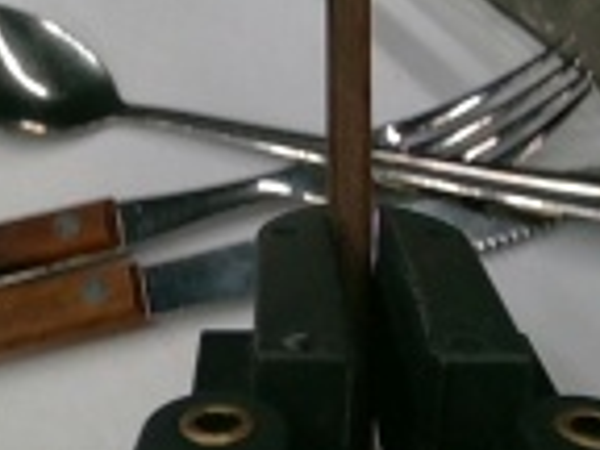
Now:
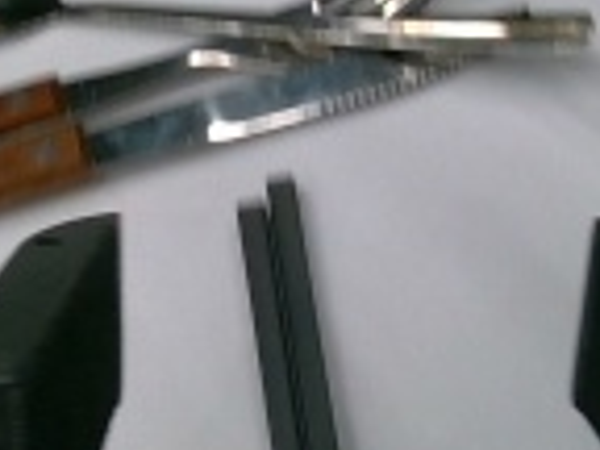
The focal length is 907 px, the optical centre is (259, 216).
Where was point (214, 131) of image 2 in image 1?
hidden
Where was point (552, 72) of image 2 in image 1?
out of view
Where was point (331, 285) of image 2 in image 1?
out of view
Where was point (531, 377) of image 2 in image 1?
out of view
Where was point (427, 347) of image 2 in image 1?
out of view
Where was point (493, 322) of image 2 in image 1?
out of view
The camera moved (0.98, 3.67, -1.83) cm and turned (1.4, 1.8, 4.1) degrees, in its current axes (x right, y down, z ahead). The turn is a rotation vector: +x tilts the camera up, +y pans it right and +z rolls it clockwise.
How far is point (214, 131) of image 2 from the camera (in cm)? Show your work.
Same point in image 1: hidden, so can't triangulate
Depth ≈ 20.3 cm
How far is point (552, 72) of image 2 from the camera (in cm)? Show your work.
Same point in image 1: out of view, so can't triangulate
Depth ≈ 20.5 cm
